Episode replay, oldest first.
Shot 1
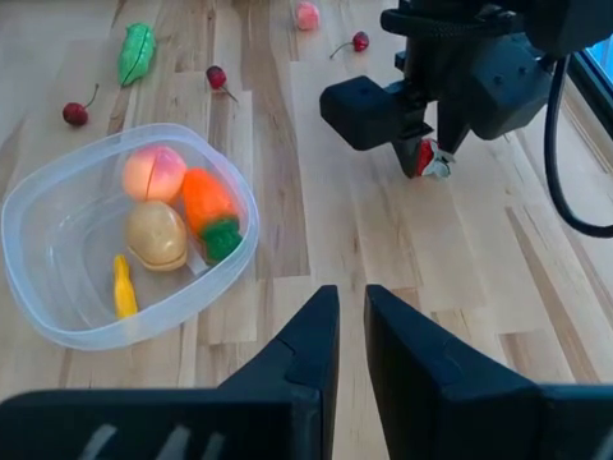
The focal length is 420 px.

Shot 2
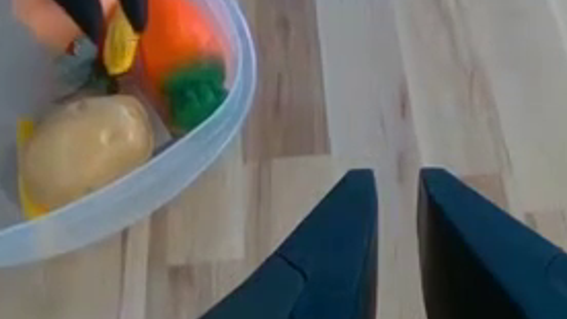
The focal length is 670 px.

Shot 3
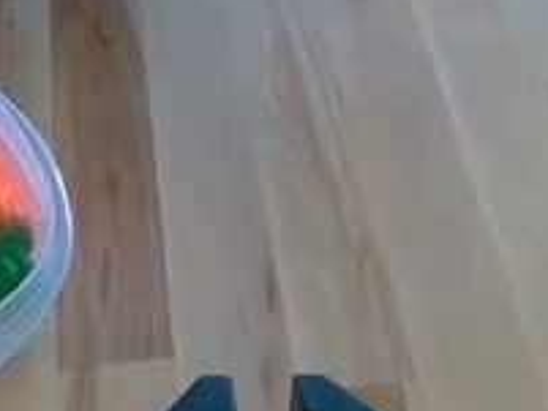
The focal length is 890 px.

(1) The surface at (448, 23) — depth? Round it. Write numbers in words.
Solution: forty-six centimetres
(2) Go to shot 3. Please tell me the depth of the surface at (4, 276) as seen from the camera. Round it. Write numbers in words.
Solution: thirty centimetres
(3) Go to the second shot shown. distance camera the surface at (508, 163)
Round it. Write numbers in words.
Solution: thirty-two centimetres
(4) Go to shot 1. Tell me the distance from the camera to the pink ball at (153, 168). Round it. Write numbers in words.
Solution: thirty-three centimetres
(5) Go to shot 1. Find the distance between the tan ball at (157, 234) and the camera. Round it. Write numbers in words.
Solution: thirty-one centimetres
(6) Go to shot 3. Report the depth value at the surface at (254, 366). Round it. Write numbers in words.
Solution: thirty-three centimetres
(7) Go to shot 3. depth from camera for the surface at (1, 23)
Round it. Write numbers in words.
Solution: forty-three centimetres
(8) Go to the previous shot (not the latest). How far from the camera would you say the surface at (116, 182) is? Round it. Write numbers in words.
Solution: twenty-nine centimetres
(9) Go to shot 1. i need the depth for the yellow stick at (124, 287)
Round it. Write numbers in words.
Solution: thirty-one centimetres
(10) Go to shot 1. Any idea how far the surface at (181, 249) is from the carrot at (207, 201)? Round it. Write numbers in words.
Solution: four centimetres
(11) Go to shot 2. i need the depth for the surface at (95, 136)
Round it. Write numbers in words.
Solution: thirty centimetres
